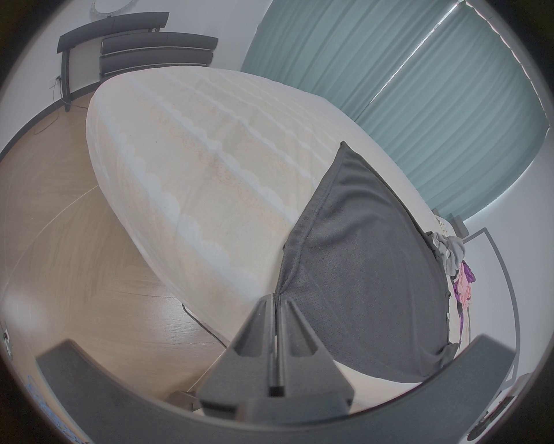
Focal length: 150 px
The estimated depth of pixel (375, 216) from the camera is 21.6 cm.
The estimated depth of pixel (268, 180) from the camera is 15.8 cm.
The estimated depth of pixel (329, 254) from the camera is 13.5 cm.
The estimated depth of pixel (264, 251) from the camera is 11.7 cm.
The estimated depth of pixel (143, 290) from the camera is 33.4 cm.
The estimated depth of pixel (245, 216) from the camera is 12.5 cm.
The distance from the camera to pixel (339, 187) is 20.7 cm.
